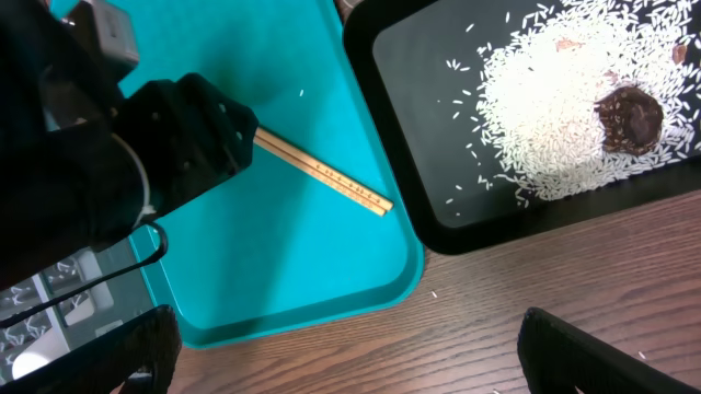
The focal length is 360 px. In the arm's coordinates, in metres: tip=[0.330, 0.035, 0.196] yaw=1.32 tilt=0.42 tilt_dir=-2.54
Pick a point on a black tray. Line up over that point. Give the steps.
Black tray: pixel (405, 45)
Spot straight below the gripper: (429, 202)
Error right in the picture ≈ -0.022 m
Error up in the picture ≈ 0.121 m
Picture right, in the arm's axes = (cos(yaw), sin(yaw)) = (cos(1.32), sin(1.32)) = (0.248, 0.969)
Picture up, in the arm's axes = (-sin(yaw), cos(yaw)) = (-0.969, 0.248)
Move = error right × picture right + error up × picture up = -0.022 × (0.248, 0.969) + 0.121 × (-0.969, 0.248) = (-0.123, 0.009) m
Target = tip + move = (0.330, 0.035) + (-0.123, 0.009) = (0.207, 0.044) m
Length of the move = √((-0.123)² + 0.009²) = 0.123 m
Lined up before the move (within 0.02 m)? 0.123 ≥ 0.02, so no
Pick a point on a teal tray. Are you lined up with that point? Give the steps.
Teal tray: pixel (286, 261)
Spot straight below the gripper: (429, 202)
Error right in the picture ≈ -0.131 m
Error up in the picture ≈ -0.065 m
Picture right, in the arm's axes = (cos(yaw), sin(yaw)) = (cos(1.32), sin(1.32)) = (0.248, 0.969)
Picture up, in the arm's axes = (-sin(yaw), cos(yaw)) = (-0.969, 0.248)
Move = error right × picture right + error up × picture up = -0.131 × (0.248, 0.969) + (-0.065) × (-0.969, 0.248) = (0.030, -0.143) m
Target = tip + move = (0.330, 0.035) + (0.030, -0.143) = (0.360, -0.108) m
Length of the move = √(0.030² + (-0.143)²) = 0.146 m
Lined up (within 0.02 m)? 0.146 ≥ 0.02, so no
